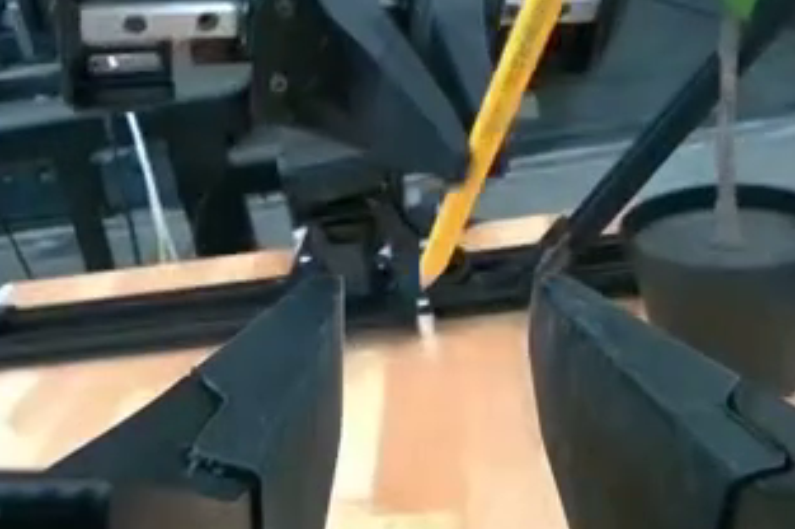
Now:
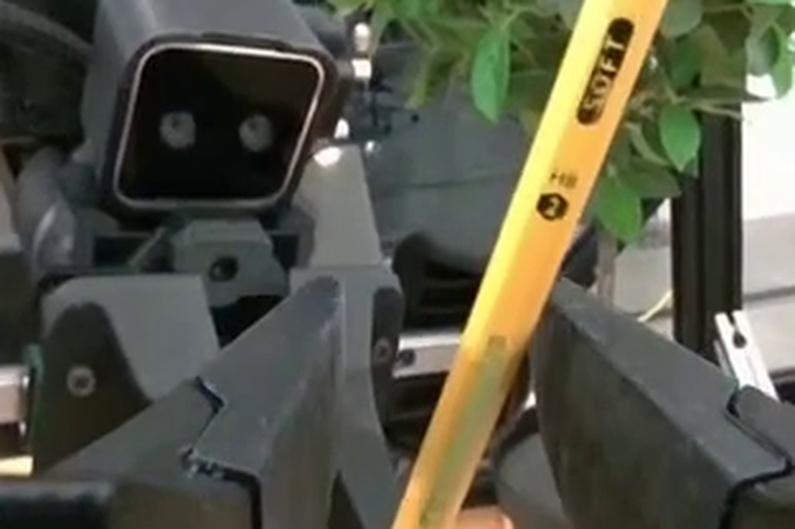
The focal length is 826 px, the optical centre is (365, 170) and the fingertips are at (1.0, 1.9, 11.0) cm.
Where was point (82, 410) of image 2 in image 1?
[286, 25]
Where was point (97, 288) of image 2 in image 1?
out of view
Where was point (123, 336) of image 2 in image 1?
out of view
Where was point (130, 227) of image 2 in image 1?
out of view
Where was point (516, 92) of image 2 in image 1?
out of view
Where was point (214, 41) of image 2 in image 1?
out of view
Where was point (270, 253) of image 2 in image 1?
out of view
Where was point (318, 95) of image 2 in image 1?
out of view
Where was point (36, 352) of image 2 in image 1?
out of view
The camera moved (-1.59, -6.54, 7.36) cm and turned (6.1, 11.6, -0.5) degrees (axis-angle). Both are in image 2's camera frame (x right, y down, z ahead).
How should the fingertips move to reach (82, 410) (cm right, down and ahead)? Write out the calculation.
Same point in image 1: (286, 25)
Lens distortion: small
Without the rotation = (286, 25) rotated by (-6.1, -11.6, 0.5) degrees = (115, 109)
Parallax in y = 109 − 410 = -301 px
Pixels from centre = 109 − 170 = -61 px
Depth = (focal length × move down − pixels from centre × move ahead) ÷ parallax = (826 × (-6.54) − (-61) × 7.36) ÷ (-301) = (-5402.04 − (-448.96)) ÷ (-301) = -4953.08 ÷ (-301) = 16.5 cm
Right of the camera = (x − centre x) × depth ÷ focal length = (82 − 365) × 16.5 ÷ 826 = -5.7 cm
Down from the camera = (y − centre y) × depth ÷ focal length = (410 − 170) × 16.5 ÷ 826 = 4.8 cm
Offset = (right, down, depth) − fingertips = (-5.7, 4.8, 16.5) − (1.0, 1.9, 11.0) = (-6.7, 2.9, 5.5) cm
Between the fingers? no
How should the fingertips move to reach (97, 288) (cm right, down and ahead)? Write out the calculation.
Same point in image 1: out of view, so can't triangulate
Estimated depth ≈ 15.8 cm
Right of the camera = (x − centre x) × depth ÷ focal length = (97 − 365) × 15.8 ÷ 826 = -5.1 cm
Down from the camera = (y − centre y) × depth ÷ focal length = (288 − 170) × 15.8 ÷ 826 = 2.3 cm
Offset = (right, down, depth) − fingertips = (-5.1, 2.3, 15.8) − (1.0, 1.9, 11.0) = (-6.1, 0.4, 4.8) cm
Between the fingers? no
